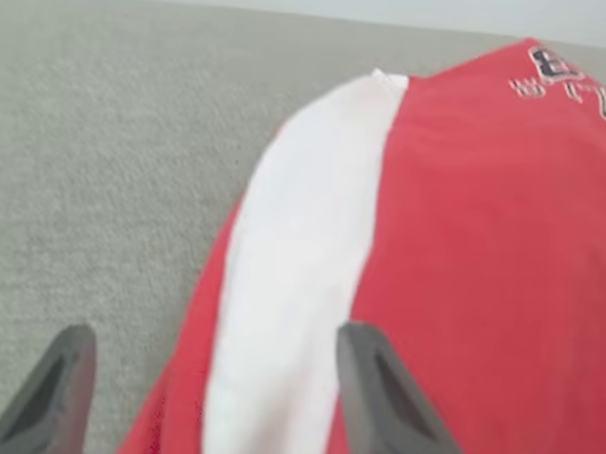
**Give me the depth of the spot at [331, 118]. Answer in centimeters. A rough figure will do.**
22 centimeters, roughly.

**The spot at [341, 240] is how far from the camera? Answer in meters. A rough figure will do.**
The camera is 0.17 meters from the spot at [341, 240].

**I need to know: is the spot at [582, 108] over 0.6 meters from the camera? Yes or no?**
No

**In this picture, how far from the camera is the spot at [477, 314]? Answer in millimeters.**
163 millimeters, roughly.

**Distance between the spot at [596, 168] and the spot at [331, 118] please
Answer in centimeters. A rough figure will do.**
Best guess: 8 centimeters.

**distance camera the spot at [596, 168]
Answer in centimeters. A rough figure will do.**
I'd estimate 22 centimeters.

